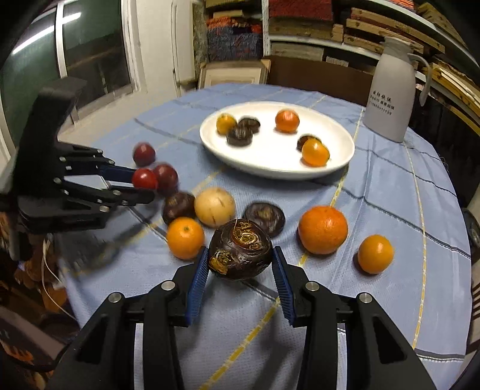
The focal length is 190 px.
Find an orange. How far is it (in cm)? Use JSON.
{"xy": [185, 237], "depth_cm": 14.4}
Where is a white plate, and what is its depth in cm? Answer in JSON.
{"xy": [270, 168], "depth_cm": 19.7}
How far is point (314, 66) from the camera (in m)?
0.911
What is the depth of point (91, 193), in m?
0.117
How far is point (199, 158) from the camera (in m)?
0.281
